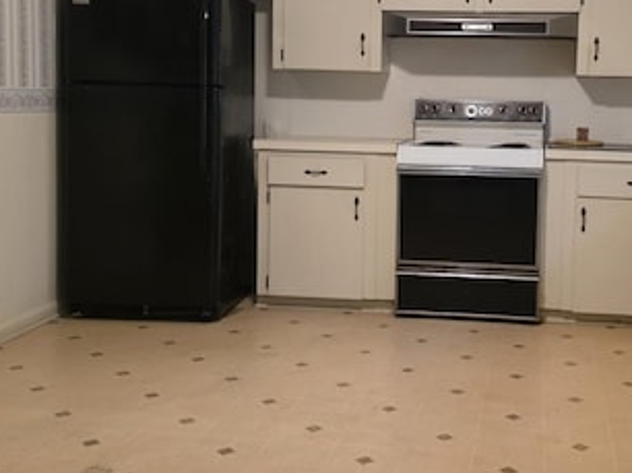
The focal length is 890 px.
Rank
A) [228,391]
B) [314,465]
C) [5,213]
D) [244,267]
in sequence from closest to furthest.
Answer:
[314,465] → [228,391] → [5,213] → [244,267]

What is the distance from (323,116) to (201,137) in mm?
1033

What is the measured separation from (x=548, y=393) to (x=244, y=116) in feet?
7.57

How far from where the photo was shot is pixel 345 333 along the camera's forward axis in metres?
4.40

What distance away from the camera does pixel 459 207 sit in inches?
179

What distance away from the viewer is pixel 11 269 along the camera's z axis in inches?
171

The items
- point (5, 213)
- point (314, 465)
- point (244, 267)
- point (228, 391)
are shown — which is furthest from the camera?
point (244, 267)

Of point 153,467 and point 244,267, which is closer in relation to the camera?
point 153,467

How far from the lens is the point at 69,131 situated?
4.55 meters

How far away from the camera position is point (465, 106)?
16.0 feet

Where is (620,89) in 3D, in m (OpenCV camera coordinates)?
(1.72, -0.83, 4.82)

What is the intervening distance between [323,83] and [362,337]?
66.0 inches

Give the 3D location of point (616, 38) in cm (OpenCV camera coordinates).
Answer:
(158, -105, 449)

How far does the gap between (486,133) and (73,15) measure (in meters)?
2.22

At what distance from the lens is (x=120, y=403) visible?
3469 millimetres

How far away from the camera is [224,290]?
4.69 metres

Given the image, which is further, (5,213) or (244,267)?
(244,267)

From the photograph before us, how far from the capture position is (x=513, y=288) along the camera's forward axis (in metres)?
4.51

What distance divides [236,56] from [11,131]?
1.15 metres

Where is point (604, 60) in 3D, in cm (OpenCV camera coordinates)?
(153, -93, 453)

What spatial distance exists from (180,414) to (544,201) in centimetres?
216

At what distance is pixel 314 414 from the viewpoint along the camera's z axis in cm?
331

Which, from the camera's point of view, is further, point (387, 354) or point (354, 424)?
point (387, 354)
